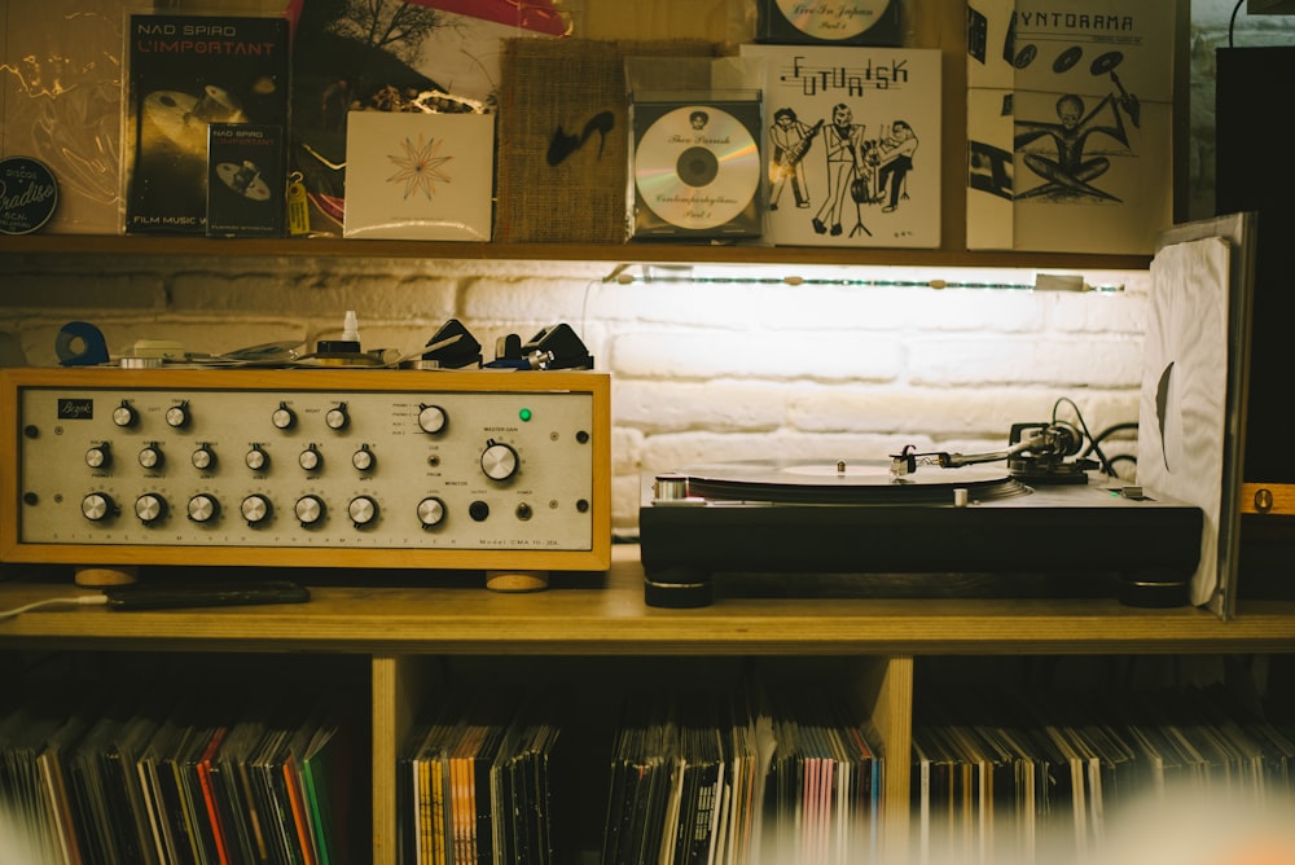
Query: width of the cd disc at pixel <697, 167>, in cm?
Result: 12.1 centimetres
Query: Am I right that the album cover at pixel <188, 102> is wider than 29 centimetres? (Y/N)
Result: N
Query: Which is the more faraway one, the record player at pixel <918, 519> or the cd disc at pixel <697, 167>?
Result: The cd disc
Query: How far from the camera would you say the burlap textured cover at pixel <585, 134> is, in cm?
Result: 118.7 centimetres
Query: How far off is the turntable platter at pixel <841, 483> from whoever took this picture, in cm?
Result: 99.3 centimetres
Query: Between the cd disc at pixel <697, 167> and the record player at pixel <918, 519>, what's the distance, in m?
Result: 0.406 metres
